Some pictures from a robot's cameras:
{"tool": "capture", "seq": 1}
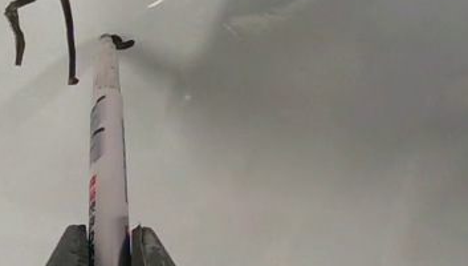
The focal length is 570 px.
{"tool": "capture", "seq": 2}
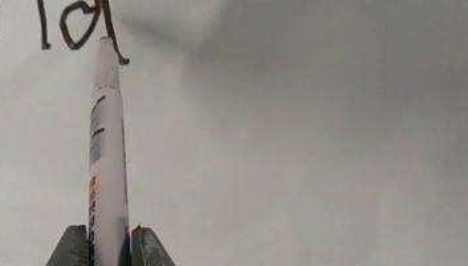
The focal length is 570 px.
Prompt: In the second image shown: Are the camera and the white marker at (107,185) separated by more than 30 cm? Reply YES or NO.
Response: NO

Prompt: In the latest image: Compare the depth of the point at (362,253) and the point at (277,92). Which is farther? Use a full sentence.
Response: Between the point at (362,253) and the point at (277,92), the greater distance from the camera belongs to the point at (362,253).

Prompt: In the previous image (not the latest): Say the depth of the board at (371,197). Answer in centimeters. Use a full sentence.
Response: The board at (371,197) lies at roughly 22.1 cm from the camera.

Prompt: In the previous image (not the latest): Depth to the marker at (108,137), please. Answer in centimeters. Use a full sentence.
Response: In camera coordinates, the marker at (108,137) has a depth of 15.8 cm.

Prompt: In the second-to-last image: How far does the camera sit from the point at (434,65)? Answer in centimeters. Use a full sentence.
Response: The image puts the point at (434,65) at a depth of 19.2 cm.

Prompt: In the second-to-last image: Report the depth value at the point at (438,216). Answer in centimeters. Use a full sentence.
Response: In camera coordinates, the point at (438,216) has a depth of 22.3 cm.

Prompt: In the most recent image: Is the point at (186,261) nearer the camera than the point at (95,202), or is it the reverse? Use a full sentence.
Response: Of the point at (95,202) and the point at (186,261), the one nearer the lens is the point at (95,202).

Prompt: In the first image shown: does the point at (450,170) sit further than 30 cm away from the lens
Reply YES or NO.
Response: NO

